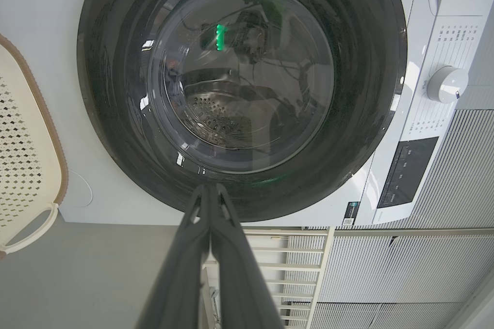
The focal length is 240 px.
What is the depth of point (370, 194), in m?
0.412
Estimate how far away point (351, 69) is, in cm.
32.0
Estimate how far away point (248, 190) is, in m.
0.422
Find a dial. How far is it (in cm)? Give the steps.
Position in the image: (448, 81)
Endpoints: (442, 103), (452, 67)
Span in the image = √((452 − 442)² + (103 − 67)²) = 37 px
Actual span ≈ 4.8 cm
Distance from the camera = focal length × actual span / span in the image = 240 × 4.8 / 37 = 31.1 cm
